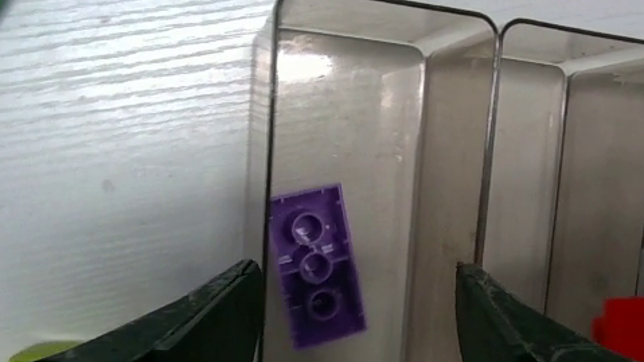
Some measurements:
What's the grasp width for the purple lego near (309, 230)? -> 30 mm
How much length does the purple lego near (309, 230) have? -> 62 mm
